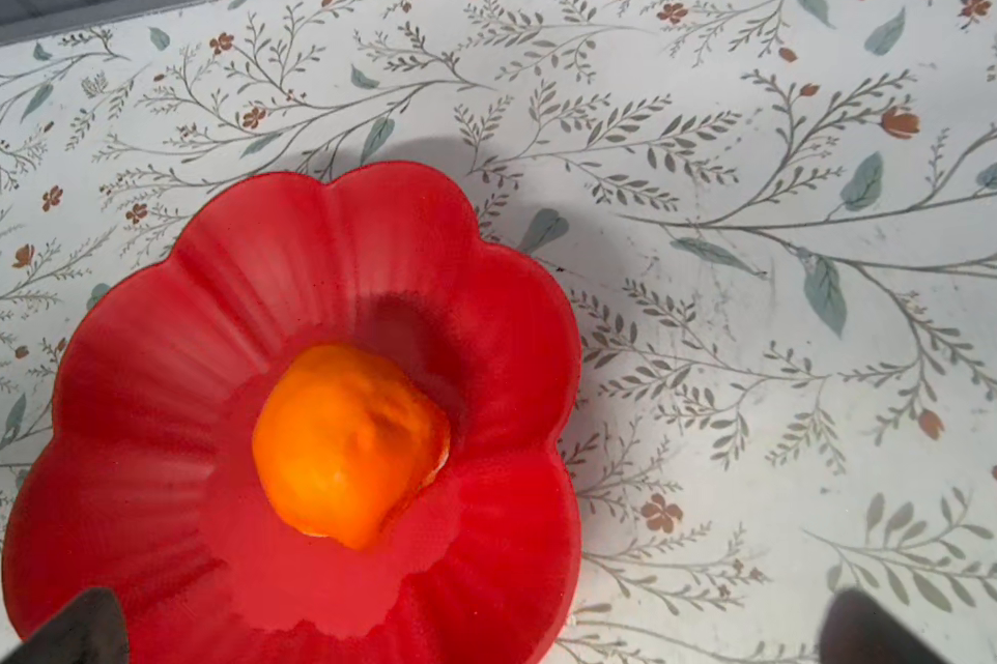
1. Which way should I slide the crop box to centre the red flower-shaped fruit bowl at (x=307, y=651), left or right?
left
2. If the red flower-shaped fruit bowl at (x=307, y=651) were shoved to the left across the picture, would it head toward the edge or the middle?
the edge
